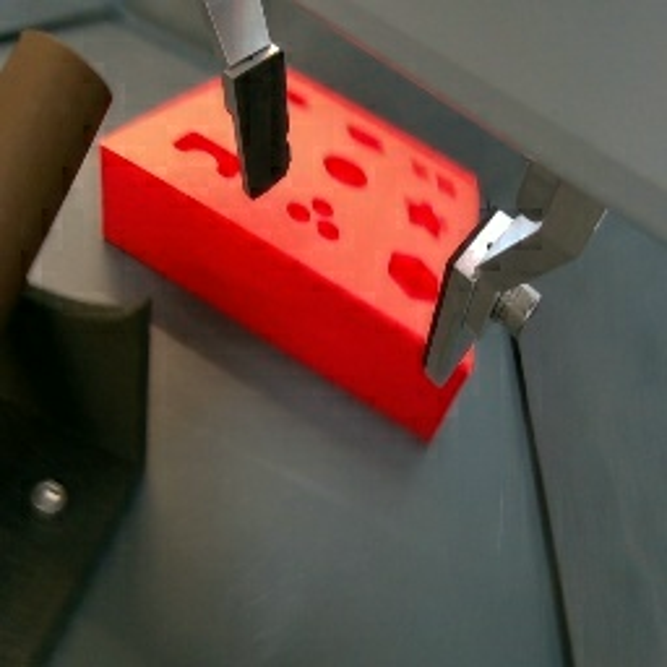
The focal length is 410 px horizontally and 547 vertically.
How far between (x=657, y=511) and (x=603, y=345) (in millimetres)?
104

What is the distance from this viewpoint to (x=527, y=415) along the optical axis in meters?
0.29

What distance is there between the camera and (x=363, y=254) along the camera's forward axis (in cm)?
24.7

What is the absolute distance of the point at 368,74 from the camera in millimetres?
481

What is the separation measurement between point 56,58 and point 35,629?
0.14 m

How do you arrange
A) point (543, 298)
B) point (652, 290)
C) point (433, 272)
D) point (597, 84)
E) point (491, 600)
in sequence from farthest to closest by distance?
point (543, 298)
point (652, 290)
point (433, 272)
point (491, 600)
point (597, 84)

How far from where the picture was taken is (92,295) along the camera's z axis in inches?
9.04

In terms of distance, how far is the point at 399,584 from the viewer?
0.620 ft

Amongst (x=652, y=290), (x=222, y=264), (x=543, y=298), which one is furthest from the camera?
(x=543, y=298)

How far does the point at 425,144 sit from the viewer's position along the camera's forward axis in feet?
1.62

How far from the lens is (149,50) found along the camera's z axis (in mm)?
451

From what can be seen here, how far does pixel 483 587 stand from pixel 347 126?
11.56 inches

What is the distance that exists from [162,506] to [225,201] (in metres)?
0.13

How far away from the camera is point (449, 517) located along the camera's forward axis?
22.0 centimetres

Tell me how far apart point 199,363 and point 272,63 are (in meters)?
0.13

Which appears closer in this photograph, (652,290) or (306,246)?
(306,246)

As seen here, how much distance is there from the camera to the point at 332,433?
22.8 cm

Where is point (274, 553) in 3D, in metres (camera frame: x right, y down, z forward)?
(-0.023, 0.073, 0.180)

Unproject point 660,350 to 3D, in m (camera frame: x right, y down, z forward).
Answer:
(0.213, 0.008, 0.257)

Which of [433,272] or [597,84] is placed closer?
[597,84]

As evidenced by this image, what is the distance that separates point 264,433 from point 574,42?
7.21 inches

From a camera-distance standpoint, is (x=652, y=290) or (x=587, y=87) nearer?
(x=587, y=87)

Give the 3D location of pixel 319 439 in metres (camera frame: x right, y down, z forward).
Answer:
(-0.004, 0.043, 0.223)
